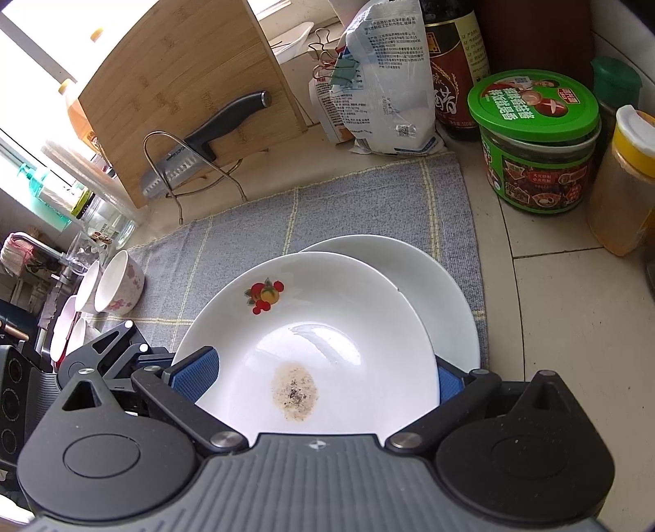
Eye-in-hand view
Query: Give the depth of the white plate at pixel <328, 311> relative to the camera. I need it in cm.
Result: 16.7 centimetres
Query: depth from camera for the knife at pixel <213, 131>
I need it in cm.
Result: 30.0 centimetres
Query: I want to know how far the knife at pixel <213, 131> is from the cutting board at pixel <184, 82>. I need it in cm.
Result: 8.1 centimetres
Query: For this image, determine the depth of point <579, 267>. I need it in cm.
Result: 15.4 centimetres
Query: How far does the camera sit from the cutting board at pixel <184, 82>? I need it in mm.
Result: 281 millimetres
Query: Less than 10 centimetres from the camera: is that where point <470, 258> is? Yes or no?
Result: No
